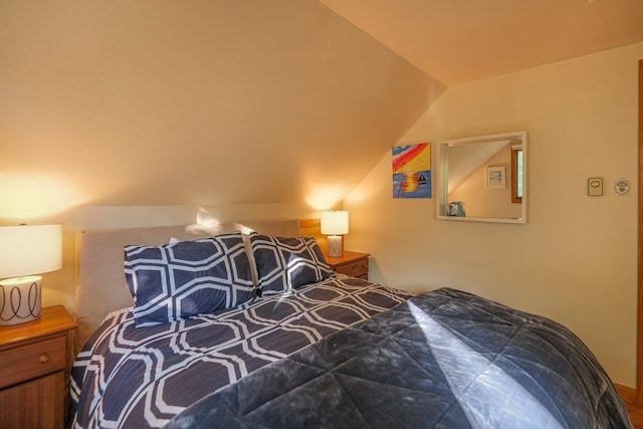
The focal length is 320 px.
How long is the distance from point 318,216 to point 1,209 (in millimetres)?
2414

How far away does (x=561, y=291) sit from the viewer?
2.33 meters

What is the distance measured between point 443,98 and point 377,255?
1645 mm

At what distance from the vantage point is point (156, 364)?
1.18m

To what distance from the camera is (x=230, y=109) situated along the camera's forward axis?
6.26 feet

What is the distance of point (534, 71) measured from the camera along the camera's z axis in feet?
7.81

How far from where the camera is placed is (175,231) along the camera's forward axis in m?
2.23

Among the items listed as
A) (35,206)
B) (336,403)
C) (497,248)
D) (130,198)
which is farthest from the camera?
(497,248)

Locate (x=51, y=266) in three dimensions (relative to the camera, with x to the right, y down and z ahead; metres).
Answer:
(-1.32, 0.26, 1.57)

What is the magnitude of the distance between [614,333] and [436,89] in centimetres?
220

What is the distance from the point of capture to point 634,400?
201 cm

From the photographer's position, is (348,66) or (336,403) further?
(348,66)

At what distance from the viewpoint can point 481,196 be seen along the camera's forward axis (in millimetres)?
2674

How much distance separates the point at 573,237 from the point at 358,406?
2.22 metres

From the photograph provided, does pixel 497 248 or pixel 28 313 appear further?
pixel 497 248

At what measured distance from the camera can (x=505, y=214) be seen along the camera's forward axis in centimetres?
255

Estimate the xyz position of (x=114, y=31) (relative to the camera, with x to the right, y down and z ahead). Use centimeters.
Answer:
(-84, -74, 130)

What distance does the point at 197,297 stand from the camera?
1691mm

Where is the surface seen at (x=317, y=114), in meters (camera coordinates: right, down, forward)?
(-0.03, -0.73, 2.33)

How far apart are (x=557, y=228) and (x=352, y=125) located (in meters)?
1.72

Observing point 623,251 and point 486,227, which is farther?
point 486,227

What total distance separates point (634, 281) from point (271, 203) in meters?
2.71

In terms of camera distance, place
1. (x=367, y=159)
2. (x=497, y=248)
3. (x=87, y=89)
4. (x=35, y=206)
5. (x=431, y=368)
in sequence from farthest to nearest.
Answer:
(x=367, y=159) > (x=497, y=248) > (x=35, y=206) > (x=87, y=89) > (x=431, y=368)
